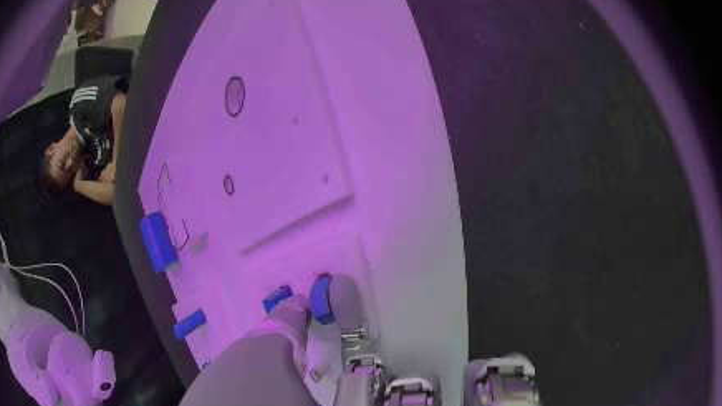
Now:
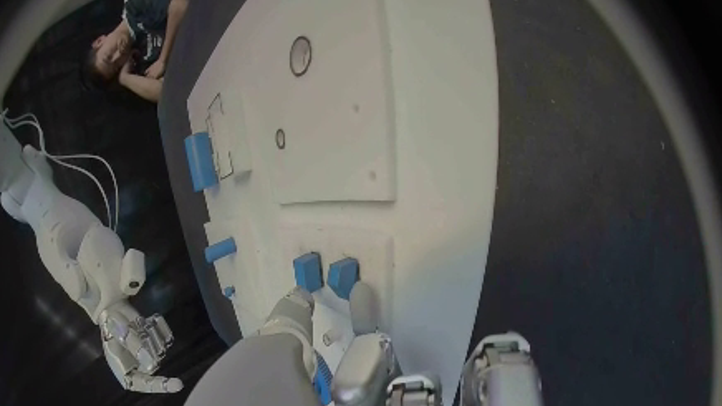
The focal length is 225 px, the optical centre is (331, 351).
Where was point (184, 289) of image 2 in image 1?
[167, 386]
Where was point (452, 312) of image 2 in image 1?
[441, 283]
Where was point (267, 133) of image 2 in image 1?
[215, 185]
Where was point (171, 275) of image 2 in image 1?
[151, 376]
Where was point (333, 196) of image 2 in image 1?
[291, 217]
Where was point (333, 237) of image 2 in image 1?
[300, 262]
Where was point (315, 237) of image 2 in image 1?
[281, 271]
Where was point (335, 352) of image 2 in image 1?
[326, 386]
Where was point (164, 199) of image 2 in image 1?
[133, 300]
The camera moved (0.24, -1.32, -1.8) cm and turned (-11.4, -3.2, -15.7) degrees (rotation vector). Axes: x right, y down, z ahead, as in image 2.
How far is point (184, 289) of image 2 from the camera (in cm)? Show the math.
Match in image 1: (167, 386)
Lens distortion: too large to triangulate
Depth by eye ≈ 102.0 cm
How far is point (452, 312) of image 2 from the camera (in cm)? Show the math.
Match in image 1: (441, 283)
Lens distortion: too large to triangulate
Depth by eye ≈ 11.5 cm
